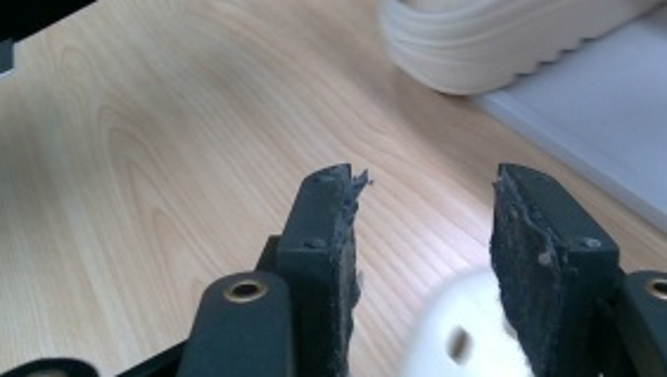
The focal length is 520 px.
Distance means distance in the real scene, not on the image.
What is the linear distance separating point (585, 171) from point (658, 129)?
0.042 metres

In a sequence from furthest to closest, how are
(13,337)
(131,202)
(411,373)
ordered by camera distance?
(131,202) → (13,337) → (411,373)

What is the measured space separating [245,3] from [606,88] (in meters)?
0.276

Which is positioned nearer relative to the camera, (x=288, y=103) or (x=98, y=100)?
(x=288, y=103)

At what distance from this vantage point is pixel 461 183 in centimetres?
26.2

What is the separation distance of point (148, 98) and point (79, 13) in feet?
0.524

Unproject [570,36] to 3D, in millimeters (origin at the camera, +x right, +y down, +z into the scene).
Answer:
(129, -83, 267)

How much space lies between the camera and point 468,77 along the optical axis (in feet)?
0.865

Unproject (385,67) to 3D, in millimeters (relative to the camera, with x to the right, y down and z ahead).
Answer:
(34, -78, 328)

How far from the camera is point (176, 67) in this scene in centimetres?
38.4

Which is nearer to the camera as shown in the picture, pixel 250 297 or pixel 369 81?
pixel 250 297

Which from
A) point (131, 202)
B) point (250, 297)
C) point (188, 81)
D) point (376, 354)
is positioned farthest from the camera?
point (188, 81)

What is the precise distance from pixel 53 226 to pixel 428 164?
8.83 inches

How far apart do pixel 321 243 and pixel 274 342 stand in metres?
0.019

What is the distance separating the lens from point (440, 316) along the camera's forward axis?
0.162 m

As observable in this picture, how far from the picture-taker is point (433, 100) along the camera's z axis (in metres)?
0.301

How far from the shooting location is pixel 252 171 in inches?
12.03

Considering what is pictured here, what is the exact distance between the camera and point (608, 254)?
0.069 metres

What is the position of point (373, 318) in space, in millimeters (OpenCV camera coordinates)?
(19, 59, 233)

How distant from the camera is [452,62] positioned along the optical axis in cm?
25.9

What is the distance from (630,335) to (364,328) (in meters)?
0.176

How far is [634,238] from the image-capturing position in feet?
0.725

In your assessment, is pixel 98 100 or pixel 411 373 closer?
pixel 411 373
